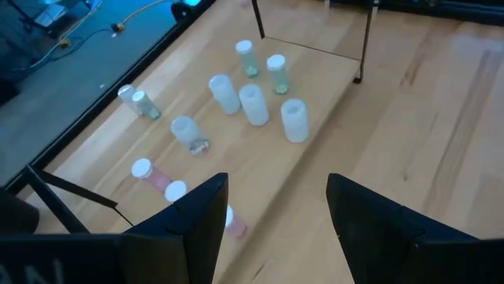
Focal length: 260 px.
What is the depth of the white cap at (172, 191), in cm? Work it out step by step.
True size ~ 2.8 cm
Endpoints: (165, 197), (185, 183)
Size in pixels = sqrt((185 - 165)**2 + (197 - 183)**2) = 24 px
Distance from the camera = focal length * true size / size in pixels = 260 * 2.8 / 24 = 30.3 cm
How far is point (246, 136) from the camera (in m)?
0.39
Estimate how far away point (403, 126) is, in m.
0.39
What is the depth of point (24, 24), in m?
2.72
